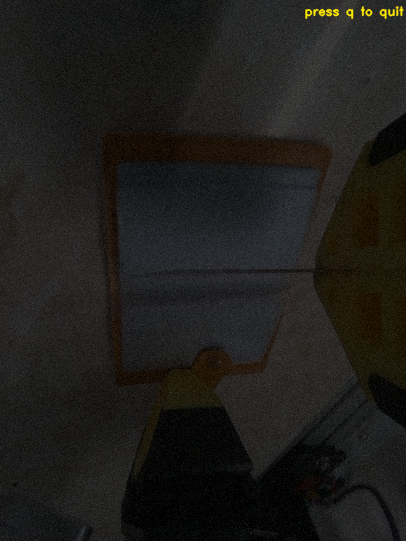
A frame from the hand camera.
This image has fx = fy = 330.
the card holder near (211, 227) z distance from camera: 16 cm
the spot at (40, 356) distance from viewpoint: 19 cm
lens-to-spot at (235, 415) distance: 27 cm
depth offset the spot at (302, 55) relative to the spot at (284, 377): -12 cm
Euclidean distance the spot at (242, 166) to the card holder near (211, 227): 3 cm
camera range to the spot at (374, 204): 7 cm
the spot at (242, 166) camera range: 15 cm
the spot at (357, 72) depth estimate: 14 cm
